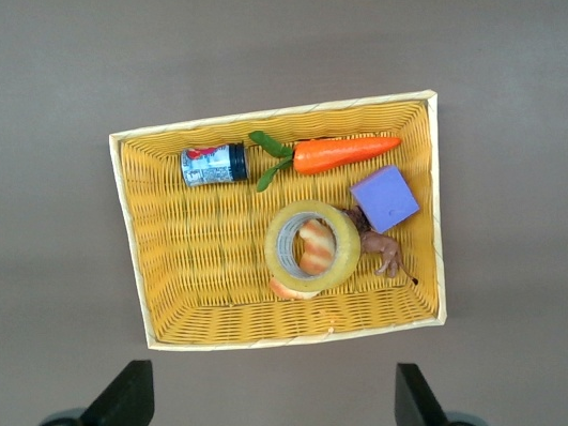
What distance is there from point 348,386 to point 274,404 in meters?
0.112

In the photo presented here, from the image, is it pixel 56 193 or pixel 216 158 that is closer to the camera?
pixel 216 158

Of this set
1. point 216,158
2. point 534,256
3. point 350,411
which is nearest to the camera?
point 216,158

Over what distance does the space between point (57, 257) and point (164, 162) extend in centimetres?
20.8

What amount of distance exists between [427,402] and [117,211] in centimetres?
53.8

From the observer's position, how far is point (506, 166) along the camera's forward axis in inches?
21.24

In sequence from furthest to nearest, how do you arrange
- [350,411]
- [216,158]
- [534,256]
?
[350,411]
[534,256]
[216,158]

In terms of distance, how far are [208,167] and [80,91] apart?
0.208 metres

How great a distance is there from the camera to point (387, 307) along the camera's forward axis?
0.542 m

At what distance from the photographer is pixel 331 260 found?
530mm

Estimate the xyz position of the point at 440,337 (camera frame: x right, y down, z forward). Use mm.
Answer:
(224, 179, 577)

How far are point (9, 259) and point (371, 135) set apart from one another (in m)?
0.533

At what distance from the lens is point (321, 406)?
1.980 feet

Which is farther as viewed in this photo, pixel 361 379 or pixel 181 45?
pixel 361 379

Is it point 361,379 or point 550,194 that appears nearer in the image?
point 550,194

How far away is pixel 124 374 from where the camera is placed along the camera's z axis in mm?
137

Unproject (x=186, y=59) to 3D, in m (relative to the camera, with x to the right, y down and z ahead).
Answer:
(-0.125, -0.198, 0.544)

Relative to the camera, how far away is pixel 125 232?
1.908 ft

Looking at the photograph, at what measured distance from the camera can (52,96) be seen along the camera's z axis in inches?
22.07

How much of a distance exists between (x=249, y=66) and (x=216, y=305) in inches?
12.92

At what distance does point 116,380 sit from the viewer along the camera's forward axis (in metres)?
0.133

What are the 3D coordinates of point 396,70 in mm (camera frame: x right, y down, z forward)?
(146, -185, 532)

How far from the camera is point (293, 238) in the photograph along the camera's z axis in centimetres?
56.9
